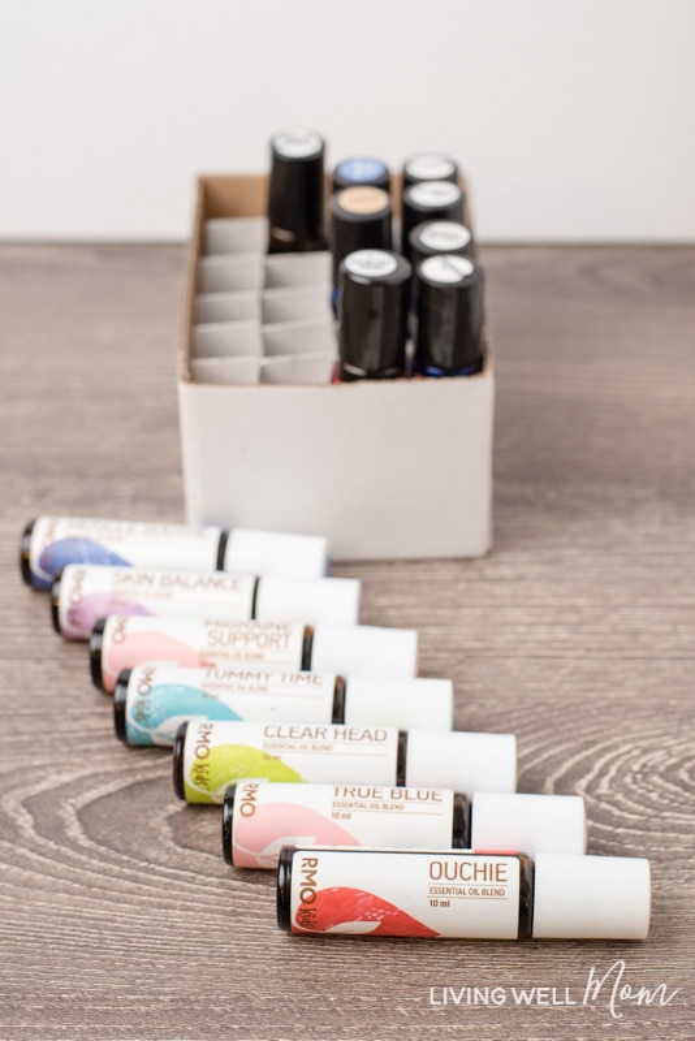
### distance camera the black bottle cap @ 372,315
22 inches.

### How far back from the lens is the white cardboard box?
22 inches.

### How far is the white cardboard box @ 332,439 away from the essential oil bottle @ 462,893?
6 inches.

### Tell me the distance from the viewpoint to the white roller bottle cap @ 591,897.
19 inches.

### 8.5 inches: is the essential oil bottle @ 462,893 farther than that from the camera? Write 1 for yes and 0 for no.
1

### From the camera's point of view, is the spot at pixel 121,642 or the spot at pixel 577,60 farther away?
The spot at pixel 577,60.

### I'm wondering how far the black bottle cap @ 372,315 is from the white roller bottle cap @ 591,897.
6 inches.

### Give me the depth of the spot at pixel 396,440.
22 inches.

